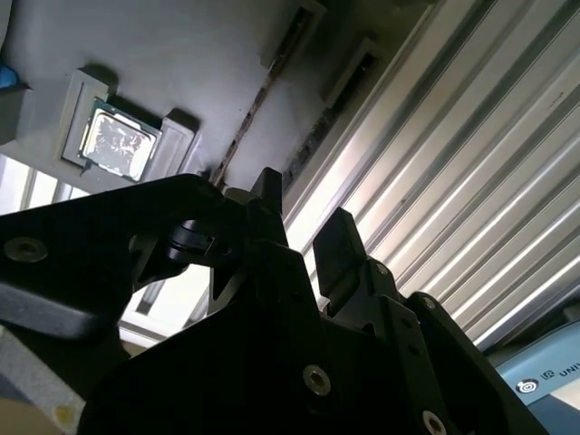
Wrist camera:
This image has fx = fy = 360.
- the spot at pixel (213, 93) distance to camera: 19 cm
- the spot at pixel (209, 94) distance to camera: 19 cm
- the spot at pixel (257, 168) distance to camera: 21 cm
- the spot at pixel (81, 354) distance to camera: 6 cm
